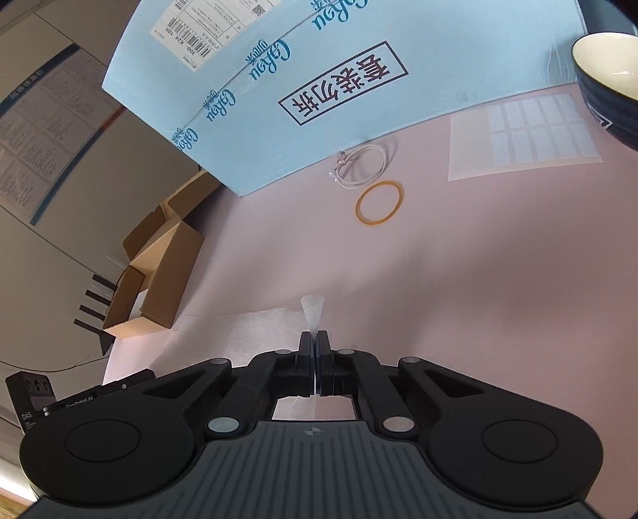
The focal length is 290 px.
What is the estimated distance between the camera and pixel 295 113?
0.279 meters

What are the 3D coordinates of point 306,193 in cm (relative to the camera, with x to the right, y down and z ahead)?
(-0.3, -7.9, 31.4)

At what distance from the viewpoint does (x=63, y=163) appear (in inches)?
47.08

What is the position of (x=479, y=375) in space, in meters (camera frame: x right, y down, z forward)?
(0.082, 0.052, 0.120)

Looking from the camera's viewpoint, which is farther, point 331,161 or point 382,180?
point 331,161

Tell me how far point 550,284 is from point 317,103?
252mm

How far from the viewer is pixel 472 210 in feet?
0.549

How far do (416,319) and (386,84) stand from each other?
201 millimetres

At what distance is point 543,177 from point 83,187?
6.233 feet

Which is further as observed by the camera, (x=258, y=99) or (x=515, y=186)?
(x=258, y=99)

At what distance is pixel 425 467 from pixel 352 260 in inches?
7.08

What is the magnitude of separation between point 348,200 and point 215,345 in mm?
190

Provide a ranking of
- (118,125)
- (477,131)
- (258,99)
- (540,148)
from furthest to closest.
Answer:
1. (118,125)
2. (258,99)
3. (477,131)
4. (540,148)

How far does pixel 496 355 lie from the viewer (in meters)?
0.118

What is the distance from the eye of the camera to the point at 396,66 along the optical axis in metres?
0.202

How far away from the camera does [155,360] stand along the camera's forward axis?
0.364 metres

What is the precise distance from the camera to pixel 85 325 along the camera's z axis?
1.164 m

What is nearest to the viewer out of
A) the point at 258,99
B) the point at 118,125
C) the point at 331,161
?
the point at 258,99

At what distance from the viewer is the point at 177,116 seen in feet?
1.020

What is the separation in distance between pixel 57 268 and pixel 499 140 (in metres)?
1.766

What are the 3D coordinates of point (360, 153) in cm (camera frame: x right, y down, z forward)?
(5.2, -11.5, 28.4)

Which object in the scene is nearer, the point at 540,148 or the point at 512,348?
the point at 512,348

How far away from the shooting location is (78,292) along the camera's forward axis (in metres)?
1.230
